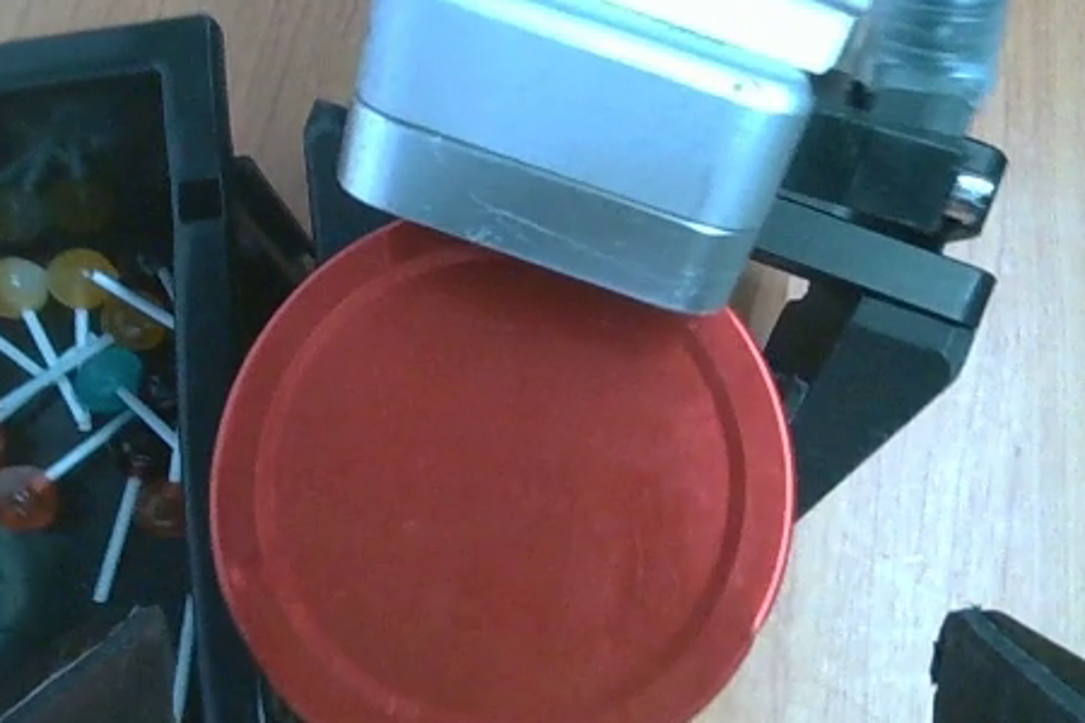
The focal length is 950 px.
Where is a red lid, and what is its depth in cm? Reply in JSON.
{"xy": [505, 478], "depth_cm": 10.1}
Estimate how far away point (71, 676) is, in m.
0.076
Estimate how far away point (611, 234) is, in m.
0.090
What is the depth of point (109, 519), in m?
0.214
